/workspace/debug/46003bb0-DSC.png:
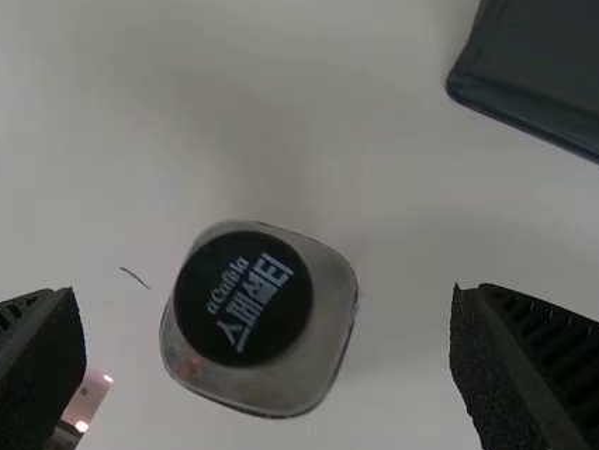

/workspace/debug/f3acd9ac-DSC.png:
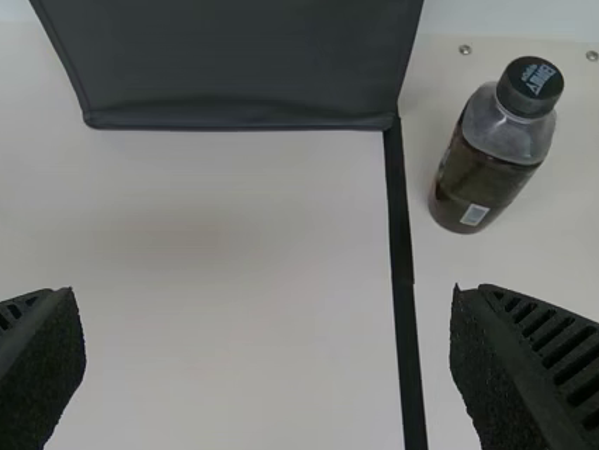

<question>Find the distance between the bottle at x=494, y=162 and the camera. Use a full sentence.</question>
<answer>From the lens, the bottle at x=494, y=162 is about 39.3 centimeters away.</answer>
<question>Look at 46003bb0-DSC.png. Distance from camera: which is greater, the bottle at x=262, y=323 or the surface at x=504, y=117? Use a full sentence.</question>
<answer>In terms of distance to the camera, between the bottle at x=262, y=323 and the surface at x=504, y=117 the larger belongs to the surface at x=504, y=117.</answer>
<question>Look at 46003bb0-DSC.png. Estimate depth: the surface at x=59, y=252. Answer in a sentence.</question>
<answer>The distance between the camera and the surface at x=59, y=252 comes out to 32.1 centimeters.</answer>
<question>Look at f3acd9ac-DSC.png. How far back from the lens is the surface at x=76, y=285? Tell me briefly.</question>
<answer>The surface at x=76, y=285 sits 45.6 centimeters from the camera.</answer>
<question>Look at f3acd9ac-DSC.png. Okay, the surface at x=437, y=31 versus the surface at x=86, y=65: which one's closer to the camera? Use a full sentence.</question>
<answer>In the comparison between the surface at x=437, y=31 and the surface at x=86, y=65, the closer to the camera is the surface at x=86, y=65.</answer>
